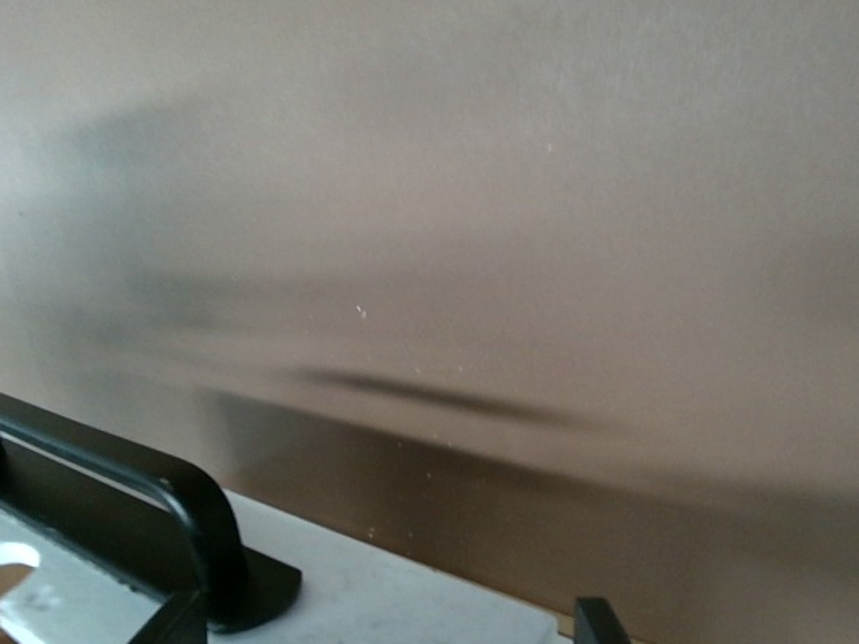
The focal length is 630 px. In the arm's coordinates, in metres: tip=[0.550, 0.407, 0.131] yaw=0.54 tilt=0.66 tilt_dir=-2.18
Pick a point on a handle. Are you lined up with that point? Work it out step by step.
Handle: pixel (162, 476)
Spot straight below the gripper: (395, 609)
Gap right in the image ~ -0.061 m
Gap up in the image ~ 0.031 m
Image right, in the arm's axes = (cos(yaw), sin(yaw)) = (cos(0.54), sin(0.54)) = (0.858, 0.514)
Image up, in the arm's axes = (-sin(yaw), cos(yaw)) = (-0.514, 0.858)
Move = gap right * image right + gap up * image up = -0.061 * (0.858, 0.514) + 0.031 * (-0.514, 0.858) = (-0.068, -0.005) m
New position = tip + move = (0.550, 0.407) + (-0.068, -0.005) = (0.482, 0.402) m
Length of the move = sqrt((-0.068)**2 + (-0.005)**2) = 0.068 m
Lined up (within 0.02 m)? 0.068 >= 0.02, so no
